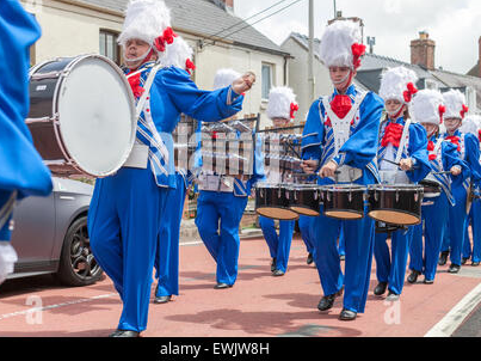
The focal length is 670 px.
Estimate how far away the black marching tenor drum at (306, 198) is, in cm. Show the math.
Endpoints: (306, 184), (306, 216)
Actual size ≈ 29.4 cm
Size in the image = 216 - 184 = 32 px
Distance from the camera = focal length · actual size / size in the image = 670 · 29.4 / 32 = 615.6 cm
